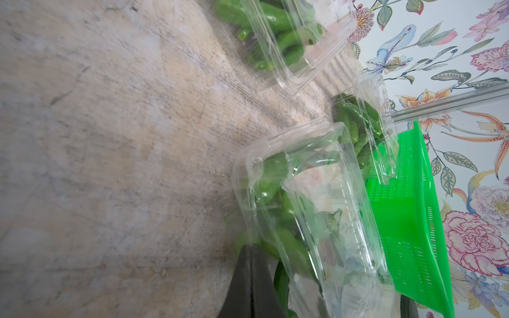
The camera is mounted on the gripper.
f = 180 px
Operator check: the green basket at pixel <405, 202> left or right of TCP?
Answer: Right for the green basket at pixel <405, 202>.
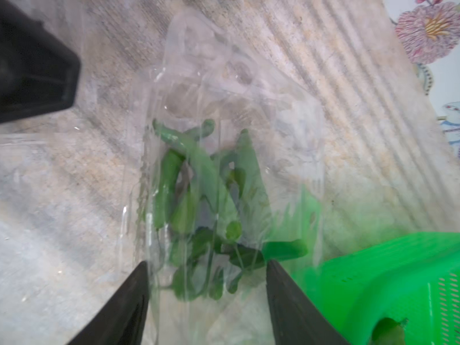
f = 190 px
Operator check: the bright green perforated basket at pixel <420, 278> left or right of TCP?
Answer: Right for the bright green perforated basket at pixel <420, 278>.
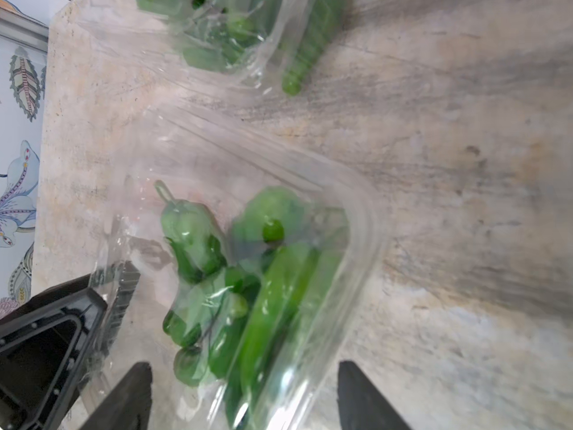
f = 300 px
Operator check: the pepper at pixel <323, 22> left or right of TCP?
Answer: Right for the pepper at pixel <323, 22>.
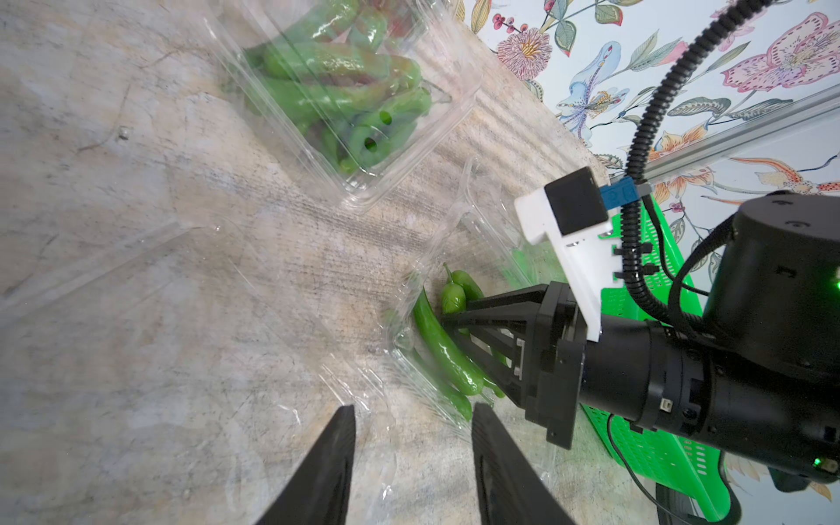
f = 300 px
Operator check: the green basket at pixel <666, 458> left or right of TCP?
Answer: Right for the green basket at pixel <666, 458>.
